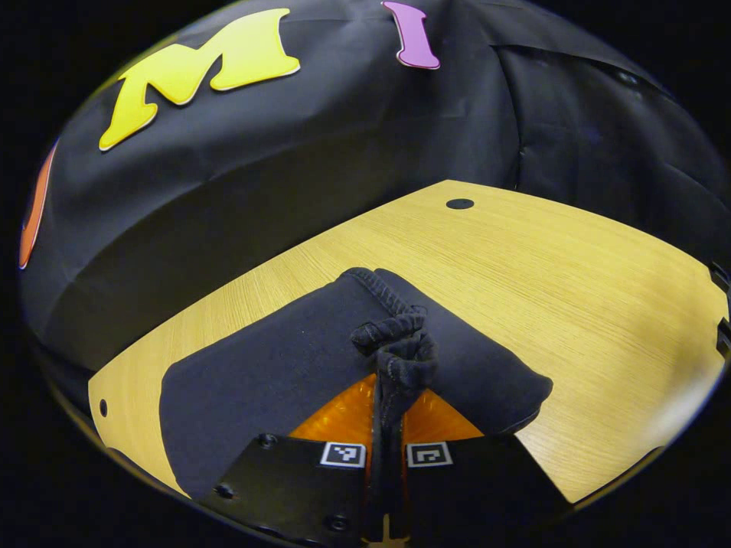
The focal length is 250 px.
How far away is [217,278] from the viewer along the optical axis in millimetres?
339

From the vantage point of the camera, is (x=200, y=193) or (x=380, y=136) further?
(x=380, y=136)

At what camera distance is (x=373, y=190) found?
42.1cm

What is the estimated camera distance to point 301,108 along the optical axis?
274mm

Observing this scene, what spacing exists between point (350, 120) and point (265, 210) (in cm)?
21.2

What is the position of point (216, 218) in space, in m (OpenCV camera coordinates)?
(-0.215, -0.089, 0.296)

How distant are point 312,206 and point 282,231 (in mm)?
67

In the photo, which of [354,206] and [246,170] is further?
[354,206]

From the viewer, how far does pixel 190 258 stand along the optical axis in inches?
11.64

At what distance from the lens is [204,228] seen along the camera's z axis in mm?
291

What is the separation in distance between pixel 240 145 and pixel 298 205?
145 mm

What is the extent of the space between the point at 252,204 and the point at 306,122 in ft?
0.52

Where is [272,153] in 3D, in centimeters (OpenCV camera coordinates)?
(-13.9, -19.5, 29.5)

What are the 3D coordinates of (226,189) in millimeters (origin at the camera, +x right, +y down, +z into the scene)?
(-198, -133, 285)

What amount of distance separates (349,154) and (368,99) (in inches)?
4.88

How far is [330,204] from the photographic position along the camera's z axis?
0.39m

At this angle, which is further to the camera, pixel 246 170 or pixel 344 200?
pixel 344 200

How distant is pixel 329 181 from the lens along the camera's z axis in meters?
0.37

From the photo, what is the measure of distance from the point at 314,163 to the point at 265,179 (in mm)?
80

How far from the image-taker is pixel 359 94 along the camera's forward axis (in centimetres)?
30.3

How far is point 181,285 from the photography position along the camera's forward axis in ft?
0.99
